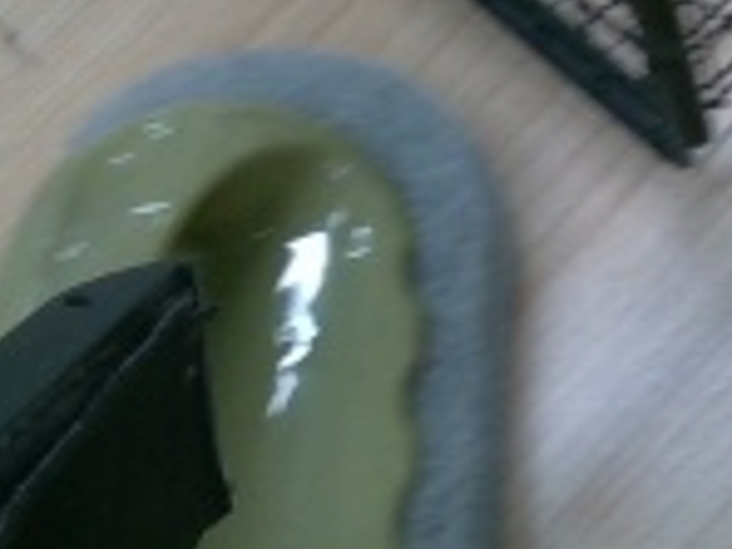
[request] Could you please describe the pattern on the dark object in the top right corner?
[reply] It has a criss-cross mesh pattern within a dark frame.
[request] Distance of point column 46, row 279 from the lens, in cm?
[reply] Approximately 15.7 centimetres
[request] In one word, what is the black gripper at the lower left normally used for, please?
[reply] Grasping
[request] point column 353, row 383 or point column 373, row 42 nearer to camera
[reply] Point column 353, row 383
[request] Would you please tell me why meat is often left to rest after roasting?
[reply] Resting helps the meat hold on to its juices, so less is lost when it is carved.
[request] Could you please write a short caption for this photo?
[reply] A black gripper reaches over a shiny green object with a soft-looking grey edge around it.
